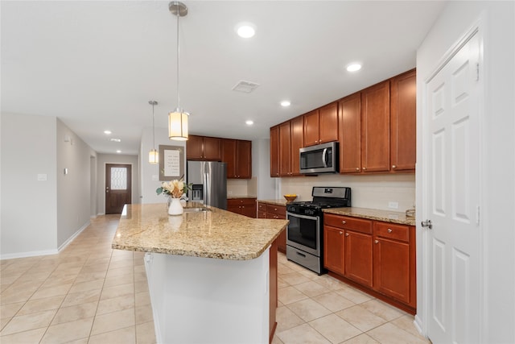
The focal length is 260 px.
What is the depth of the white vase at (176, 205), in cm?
238.7
